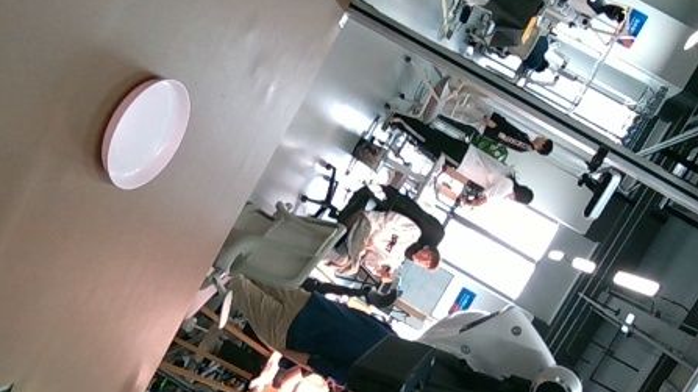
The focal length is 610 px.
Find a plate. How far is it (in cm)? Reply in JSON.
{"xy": [149, 122], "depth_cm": 92.1}
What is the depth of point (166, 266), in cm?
129.8
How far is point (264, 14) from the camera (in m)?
1.097
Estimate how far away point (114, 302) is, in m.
1.160
